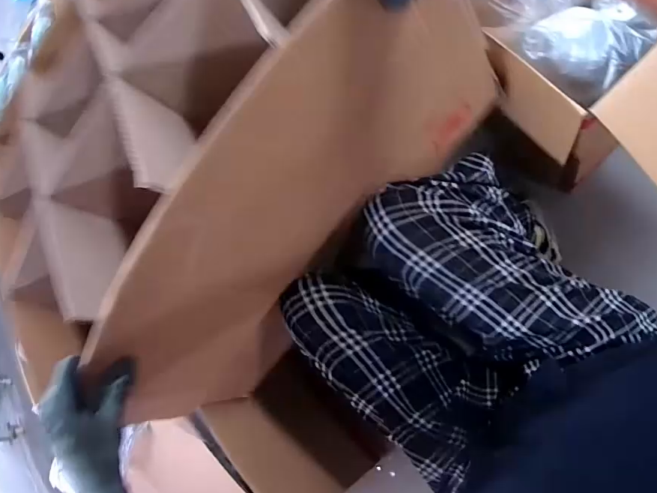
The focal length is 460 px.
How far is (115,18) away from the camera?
1.437 ft

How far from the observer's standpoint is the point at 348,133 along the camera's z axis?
388 mm

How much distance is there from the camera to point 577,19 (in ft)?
1.532

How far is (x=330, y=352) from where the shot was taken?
0.475 m

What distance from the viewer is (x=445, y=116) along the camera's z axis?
50.5 cm

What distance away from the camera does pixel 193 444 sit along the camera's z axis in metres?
0.609

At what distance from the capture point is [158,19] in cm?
39.1

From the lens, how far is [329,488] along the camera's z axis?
0.677m
